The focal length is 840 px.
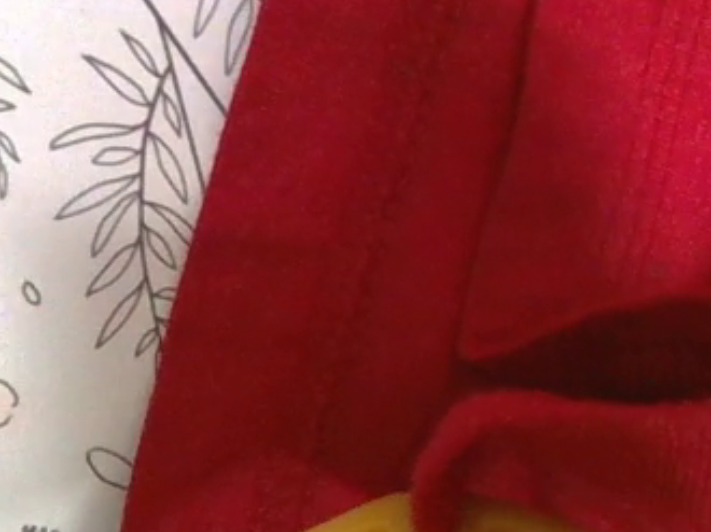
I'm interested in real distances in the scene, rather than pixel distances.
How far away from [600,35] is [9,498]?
93 millimetres

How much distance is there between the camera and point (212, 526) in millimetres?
107

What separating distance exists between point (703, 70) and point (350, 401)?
0.065 meters

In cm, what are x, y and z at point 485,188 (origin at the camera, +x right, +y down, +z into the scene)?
(1.7, -1.0, 11.0)

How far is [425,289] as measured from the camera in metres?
0.110

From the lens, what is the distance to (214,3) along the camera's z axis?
0.322ft

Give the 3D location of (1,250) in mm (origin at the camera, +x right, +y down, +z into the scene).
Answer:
(-40, -2, 99)

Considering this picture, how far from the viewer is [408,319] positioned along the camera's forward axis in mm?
110

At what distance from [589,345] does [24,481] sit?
0.071m

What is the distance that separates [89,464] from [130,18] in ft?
0.175

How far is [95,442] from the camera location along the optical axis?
0.105 metres

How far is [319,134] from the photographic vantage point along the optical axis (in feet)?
0.339

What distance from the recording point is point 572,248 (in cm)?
11.0

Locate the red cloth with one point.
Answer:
[630, 356]

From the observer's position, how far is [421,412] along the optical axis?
4.29 inches
